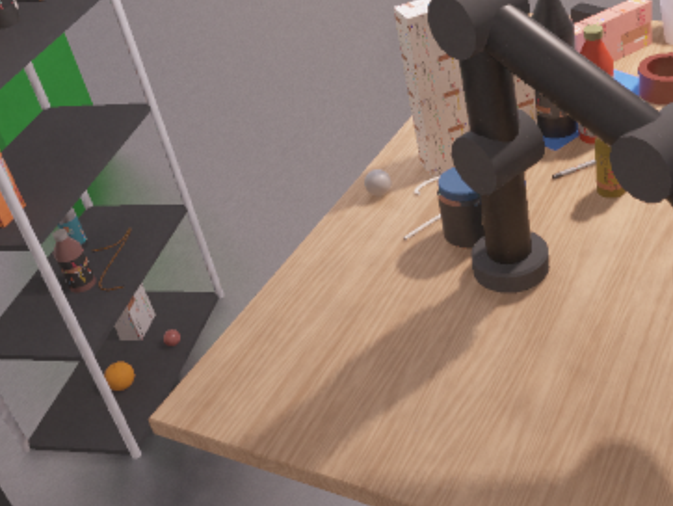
**Question:** quick check: point <129, 497> or point <515, 211> closer to cam?
**Answer:** Looks like point <515, 211>.

**Question:** does point <607, 54> sit closer to the lens than point <28, 229> does
Write 1 for yes and 0 for no.
**Answer:** 1

**Question:** Let me know whether point <430, 123> is farther from the camera than 210 centimeters. Write 1 for yes and 0 for no.
**Answer:** 0

**Question:** Could you estimate how far point <603, 183> is from the camera?
**Answer:** Somewhere near 130 centimeters.

**Question:** camera to point <621, 75> distance pls
**Answer:** About 159 centimeters from the camera.

